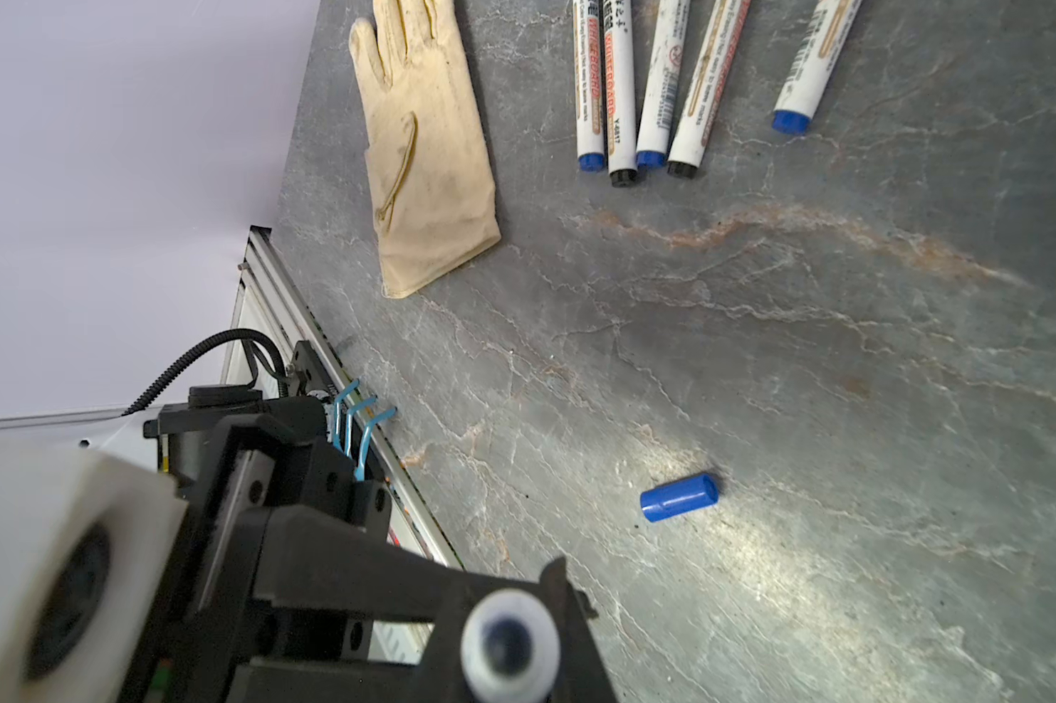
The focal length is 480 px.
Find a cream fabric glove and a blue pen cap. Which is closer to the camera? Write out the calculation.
Cream fabric glove: pixel (429, 169), depth ≈ 36.2 cm
Blue pen cap: pixel (685, 496), depth ≈ 21.7 cm
Depths: 21.7 < 36.2
Closer to the camera: blue pen cap
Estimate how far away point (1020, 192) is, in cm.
15.2
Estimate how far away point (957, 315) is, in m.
0.16
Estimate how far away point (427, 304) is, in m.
0.37
